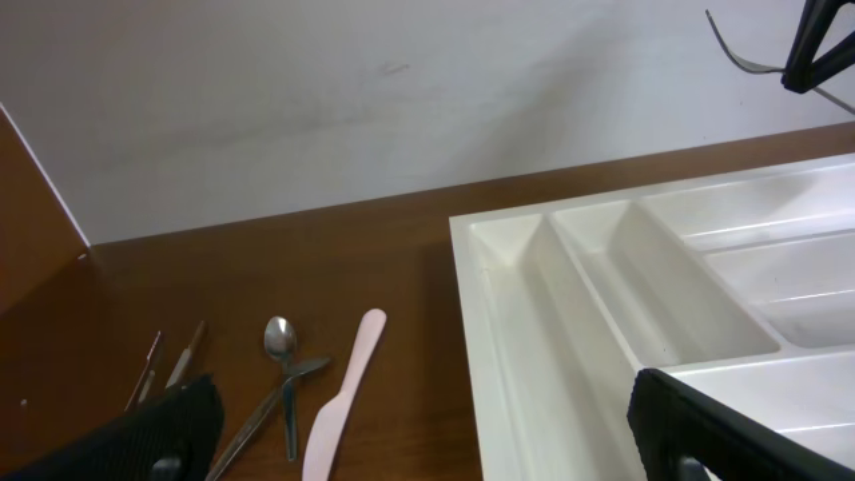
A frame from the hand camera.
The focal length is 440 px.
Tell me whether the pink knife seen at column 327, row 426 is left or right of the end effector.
Left

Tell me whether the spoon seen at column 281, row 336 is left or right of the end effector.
Left

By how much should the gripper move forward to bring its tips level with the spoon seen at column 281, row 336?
22.5 cm

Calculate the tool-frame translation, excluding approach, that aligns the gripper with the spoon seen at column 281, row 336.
Left by 12.6 cm; down by 16.2 cm

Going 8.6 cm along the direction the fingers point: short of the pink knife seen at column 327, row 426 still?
Yes

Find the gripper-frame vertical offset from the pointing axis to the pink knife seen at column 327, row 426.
Down by 17.6 cm

